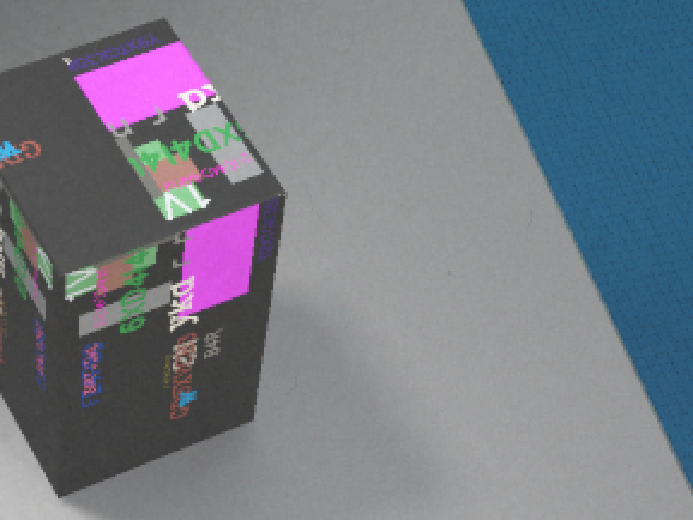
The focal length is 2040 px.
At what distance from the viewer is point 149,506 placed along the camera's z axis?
2.078 feet

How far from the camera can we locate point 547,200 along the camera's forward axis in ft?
2.40

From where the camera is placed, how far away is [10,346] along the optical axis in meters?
0.62

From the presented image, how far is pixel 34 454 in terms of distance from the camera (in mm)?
638

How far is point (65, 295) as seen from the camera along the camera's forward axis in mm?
550
